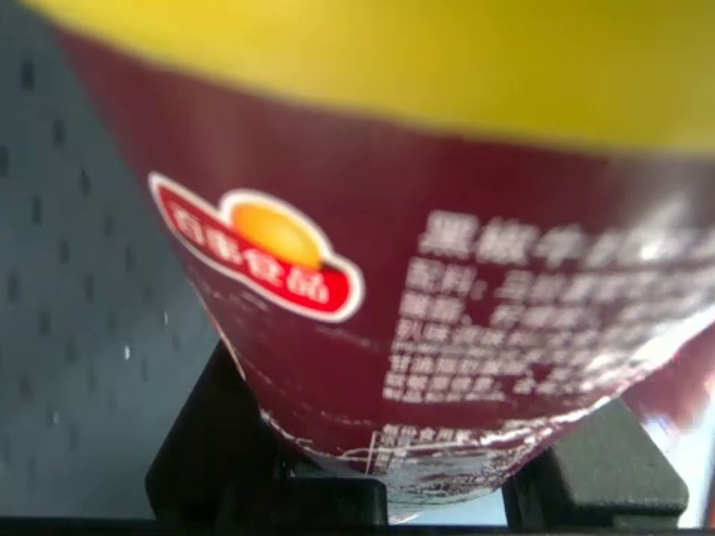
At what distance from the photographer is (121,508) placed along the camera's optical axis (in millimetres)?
301

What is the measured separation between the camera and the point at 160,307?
27.3 centimetres

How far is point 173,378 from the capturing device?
11.72 inches

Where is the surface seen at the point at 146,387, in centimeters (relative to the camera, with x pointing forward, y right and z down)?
(28.2, -12.4, 7.1)

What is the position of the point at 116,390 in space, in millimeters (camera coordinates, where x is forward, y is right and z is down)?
(266, -134, 69)

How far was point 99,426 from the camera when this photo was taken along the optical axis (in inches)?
10.41

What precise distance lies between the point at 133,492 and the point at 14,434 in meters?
0.100

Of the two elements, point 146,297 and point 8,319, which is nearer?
point 8,319

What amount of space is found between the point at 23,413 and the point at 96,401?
0.116 ft

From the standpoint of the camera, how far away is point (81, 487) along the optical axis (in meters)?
0.270

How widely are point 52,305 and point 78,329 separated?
19mm

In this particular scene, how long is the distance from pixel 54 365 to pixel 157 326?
5.6 centimetres

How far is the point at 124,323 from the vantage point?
0.257 metres

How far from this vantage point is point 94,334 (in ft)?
0.804

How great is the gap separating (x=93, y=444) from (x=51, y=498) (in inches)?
1.33

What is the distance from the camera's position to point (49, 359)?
23.1cm

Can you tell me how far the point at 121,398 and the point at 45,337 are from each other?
0.062m

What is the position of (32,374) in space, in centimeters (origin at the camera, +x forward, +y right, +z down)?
(22.6, -15.5, 5.1)

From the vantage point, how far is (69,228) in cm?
21.8
